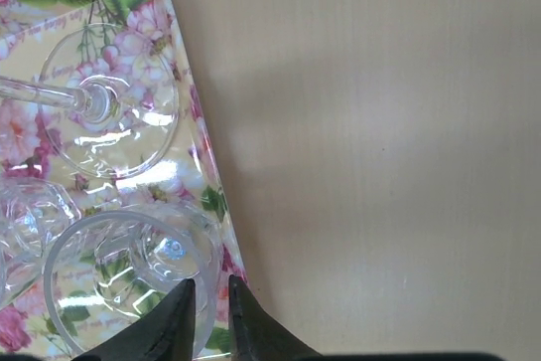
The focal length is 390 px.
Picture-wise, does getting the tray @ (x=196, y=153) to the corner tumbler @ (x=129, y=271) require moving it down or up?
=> down
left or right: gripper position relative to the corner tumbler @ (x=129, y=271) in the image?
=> right
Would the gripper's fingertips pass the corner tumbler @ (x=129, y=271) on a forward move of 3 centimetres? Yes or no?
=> No
